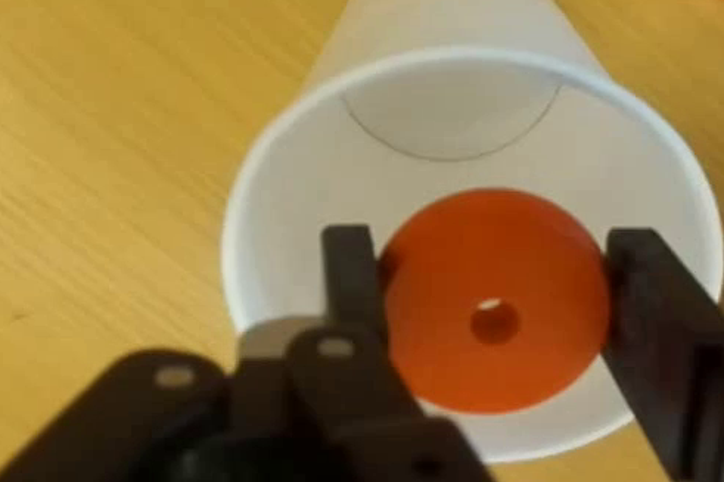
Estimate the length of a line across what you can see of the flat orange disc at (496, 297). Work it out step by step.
Actual size ≈ 3.5 cm
Endpoints: (487, 190), (507, 411)
Size in the image = √((507 − 487)² + (411 − 190)²) = 222 px
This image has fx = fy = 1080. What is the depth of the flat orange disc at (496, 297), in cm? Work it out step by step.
Depth = focal length × actual size ÷ size in the image = 1080 × 3.5 ÷ 222 = 17.0 cm
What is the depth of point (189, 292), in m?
0.336
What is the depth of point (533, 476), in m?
0.357
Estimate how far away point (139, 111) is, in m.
0.308
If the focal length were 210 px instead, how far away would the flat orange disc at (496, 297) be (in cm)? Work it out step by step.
Depth = focal length × actual size ÷ size in the image = 210 × 3.5 ÷ 222 = 3.3 cm
